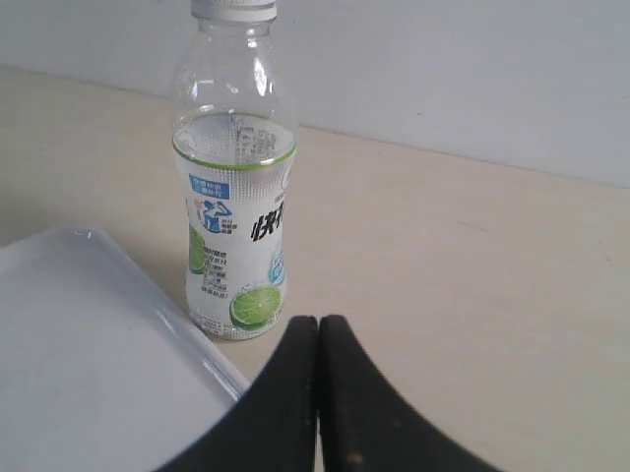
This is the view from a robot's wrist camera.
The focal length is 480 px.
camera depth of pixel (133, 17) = 58 cm
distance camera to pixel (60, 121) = 58 cm
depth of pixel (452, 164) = 57 cm
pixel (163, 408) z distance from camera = 29 cm
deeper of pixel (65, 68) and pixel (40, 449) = pixel (65, 68)
